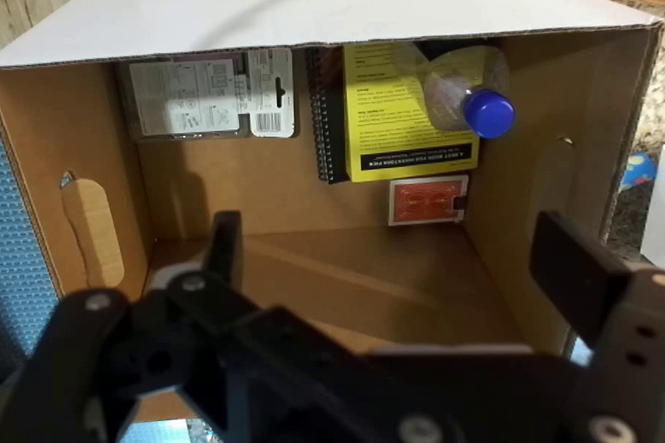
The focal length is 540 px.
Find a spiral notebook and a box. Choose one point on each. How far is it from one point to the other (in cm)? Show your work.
Spiral notebook: at (324, 59), depth ≈ 54.8 cm
Box: at (425, 284), depth ≈ 57.4 cm
Difference across the image ≈ 25.9 cm
Depth difference = 57.4 - 54.8 = 2.6 cm
Straight-line distance = √(difference across the image² + depth difference²) = √(25.9² + 2.6²) = 26.0 cm
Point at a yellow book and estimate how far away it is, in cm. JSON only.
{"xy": [399, 148], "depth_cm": 58.1}
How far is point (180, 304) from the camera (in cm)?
10.8
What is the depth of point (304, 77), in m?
0.56
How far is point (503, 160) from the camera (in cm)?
52.9
